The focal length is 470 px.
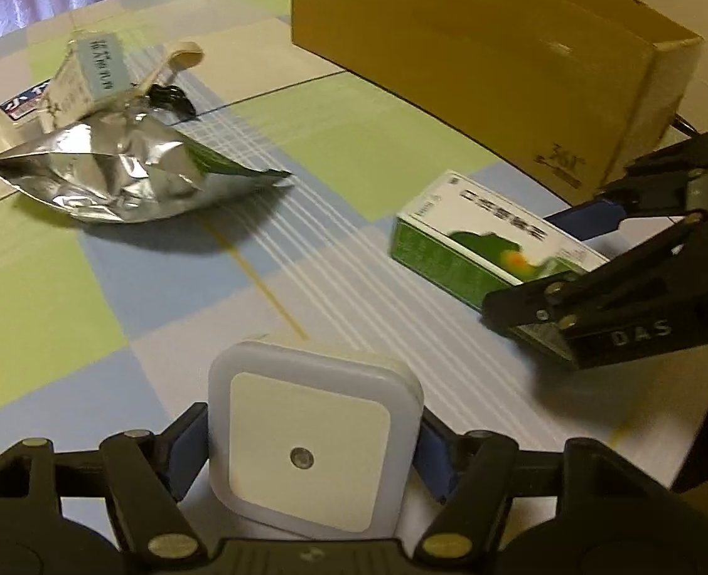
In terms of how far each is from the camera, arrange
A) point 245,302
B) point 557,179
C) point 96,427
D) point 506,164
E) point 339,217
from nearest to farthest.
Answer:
point 96,427 < point 245,302 < point 339,217 < point 557,179 < point 506,164

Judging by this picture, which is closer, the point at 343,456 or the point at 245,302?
the point at 343,456

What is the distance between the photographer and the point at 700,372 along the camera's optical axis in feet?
0.72

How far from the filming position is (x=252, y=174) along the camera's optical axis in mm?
240

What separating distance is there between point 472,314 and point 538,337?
1.46 inches

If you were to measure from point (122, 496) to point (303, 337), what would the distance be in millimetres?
145

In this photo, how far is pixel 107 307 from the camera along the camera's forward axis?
210 mm

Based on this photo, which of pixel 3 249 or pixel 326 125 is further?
pixel 326 125

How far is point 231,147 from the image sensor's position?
30.5 centimetres

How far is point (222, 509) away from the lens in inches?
6.04

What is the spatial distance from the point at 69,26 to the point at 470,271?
24.13 inches

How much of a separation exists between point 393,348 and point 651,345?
11.6 cm

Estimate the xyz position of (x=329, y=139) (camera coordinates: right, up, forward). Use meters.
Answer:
(-0.016, 0.105, 0.321)

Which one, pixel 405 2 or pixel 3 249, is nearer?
pixel 3 249

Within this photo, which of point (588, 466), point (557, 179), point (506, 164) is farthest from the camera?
point (506, 164)

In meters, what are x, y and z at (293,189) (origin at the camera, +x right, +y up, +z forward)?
(-0.036, 0.060, 0.280)

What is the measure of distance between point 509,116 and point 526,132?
0.054 feet

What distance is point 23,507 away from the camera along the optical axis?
0.182 ft

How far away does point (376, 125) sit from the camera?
1.112 ft

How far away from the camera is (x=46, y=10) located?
1.05 metres

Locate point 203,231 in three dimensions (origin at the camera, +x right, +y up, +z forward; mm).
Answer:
(-84, 32, 250)

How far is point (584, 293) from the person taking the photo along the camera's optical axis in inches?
6.13

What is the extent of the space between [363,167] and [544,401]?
18.6 cm
